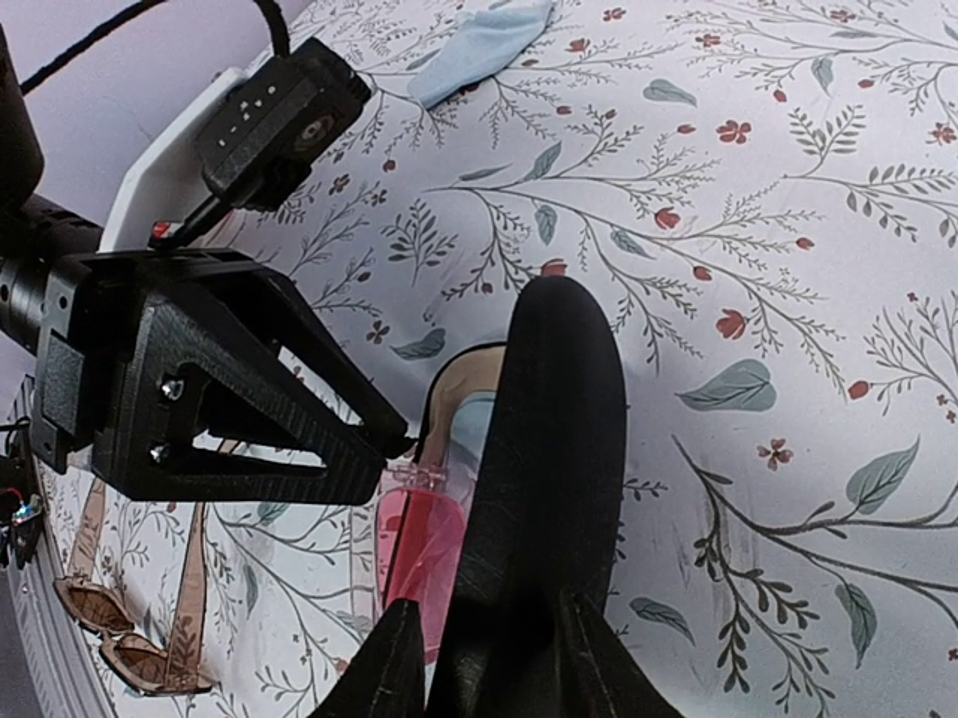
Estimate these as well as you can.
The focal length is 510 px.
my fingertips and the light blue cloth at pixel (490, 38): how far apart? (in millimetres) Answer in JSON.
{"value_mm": 335}
